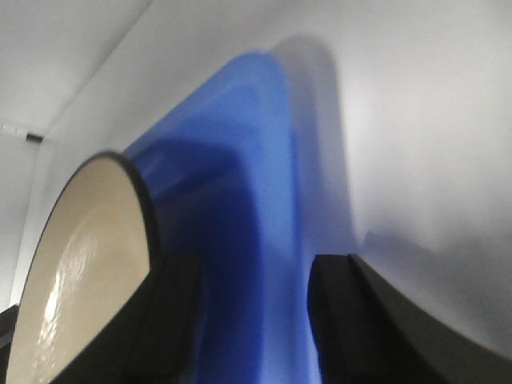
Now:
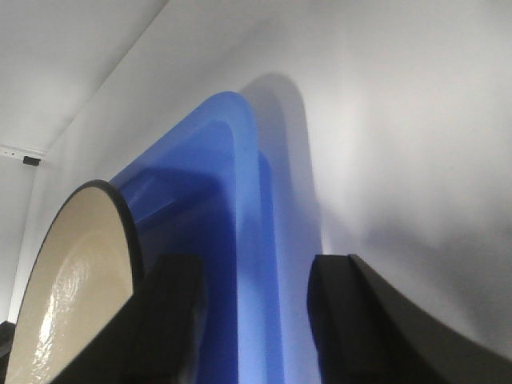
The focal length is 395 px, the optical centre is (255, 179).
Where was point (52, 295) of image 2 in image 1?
[58, 273]
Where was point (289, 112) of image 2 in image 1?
[319, 78]
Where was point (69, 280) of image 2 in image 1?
[75, 257]
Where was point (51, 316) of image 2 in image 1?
[57, 295]
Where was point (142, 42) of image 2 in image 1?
[152, 11]
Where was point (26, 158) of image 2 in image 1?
[28, 135]
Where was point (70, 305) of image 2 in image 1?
[76, 283]
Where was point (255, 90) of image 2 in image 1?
[280, 56]
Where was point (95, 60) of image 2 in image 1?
[102, 32]
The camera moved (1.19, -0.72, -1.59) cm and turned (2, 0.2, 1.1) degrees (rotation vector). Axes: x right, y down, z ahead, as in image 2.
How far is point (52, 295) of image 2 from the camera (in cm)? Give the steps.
In image 1: (58, 273)
Lens distortion: small
Corrected for the turn = (58, 273) rotated by (-2, -0.2, -1.1) degrees = (56, 292)
Disparity in x = 56 - 52 = 4 px, too small to triangulate
Estimated depth ≈ 29.6 cm
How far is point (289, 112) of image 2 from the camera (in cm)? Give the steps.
In image 1: (319, 78)
Lens distortion: small
Corrected for the turn = (319, 78) rotated by (-2, -0.2, -1.1) degrees = (315, 91)
Disparity in x = 315 - 289 = 26 px
Pixels from centre = 315 - 255 = 60 px
Depth = (focal length · move right - pixels from centre · move ahead) / disparity = (395 · 1.19 - 60 · (-1.59)) / 26 = (470.05 - (-95.4)) / 26 = 565.45 / 26 = 21.7 cm
